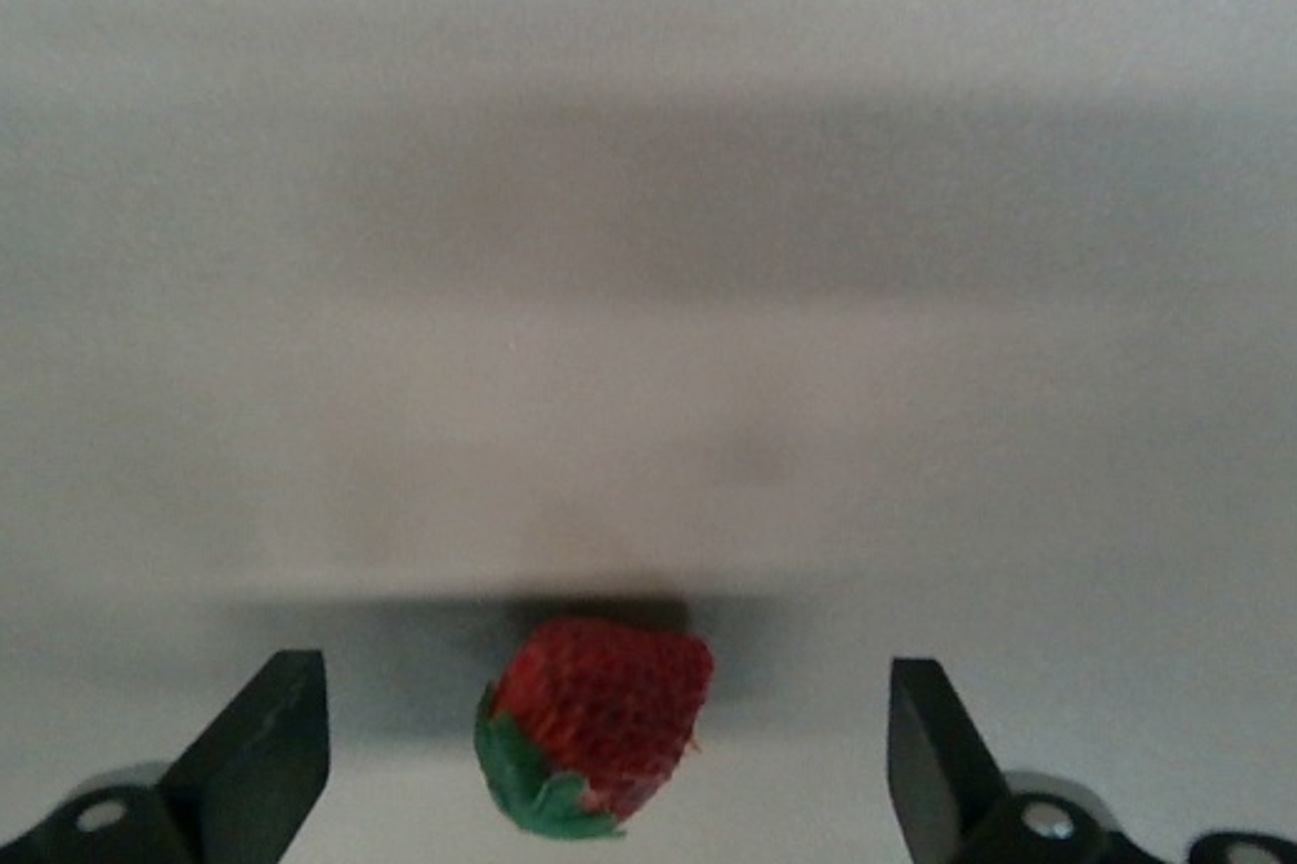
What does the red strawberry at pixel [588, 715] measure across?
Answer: Maybe 3.3 cm.
